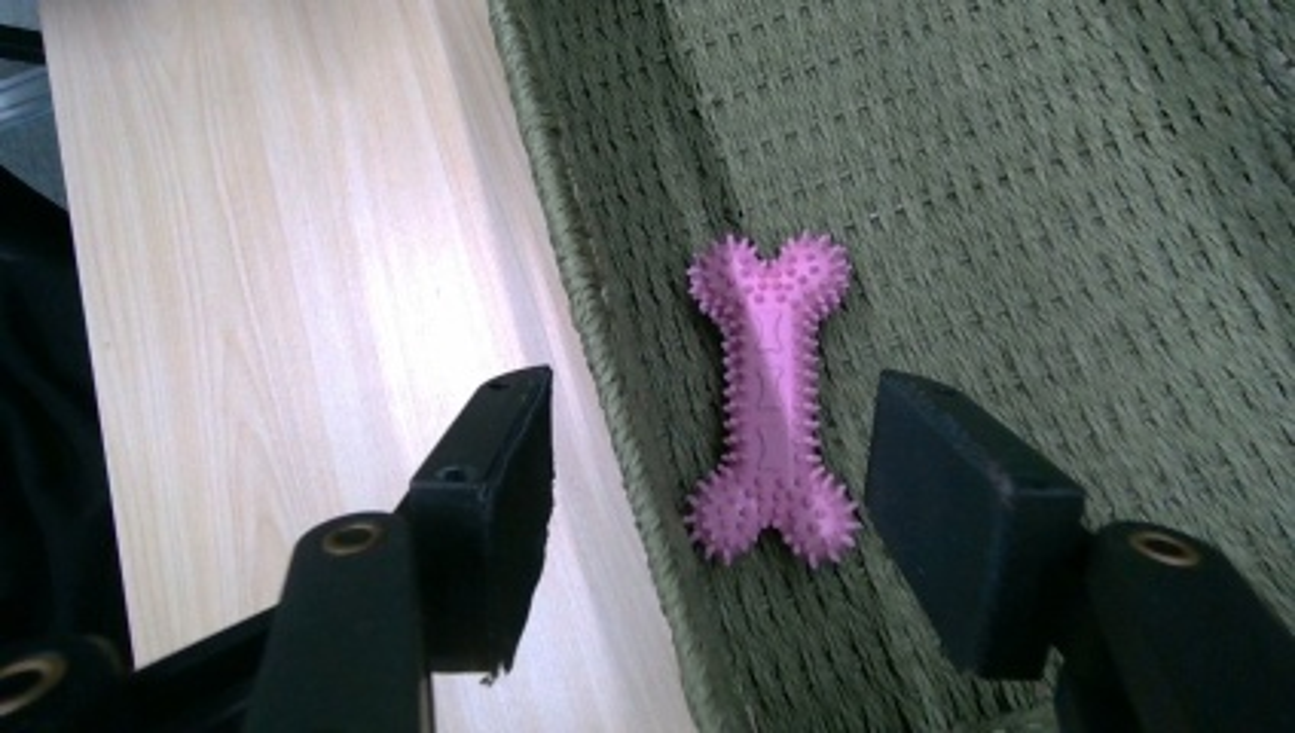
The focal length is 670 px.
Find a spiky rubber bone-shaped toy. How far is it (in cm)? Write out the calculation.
Location: (771, 487)
Edge pixels: (771, 261), (771, 523)
Size in pixels = 523 - 261 = 262 px
True size ≈ 9.3 cm
Distance from the camera = focal length · true size / size in pixels = 670 · 9.3 / 262 = 23.8 cm
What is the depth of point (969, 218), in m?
0.261
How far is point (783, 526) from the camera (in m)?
0.222
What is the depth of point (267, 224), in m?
0.309
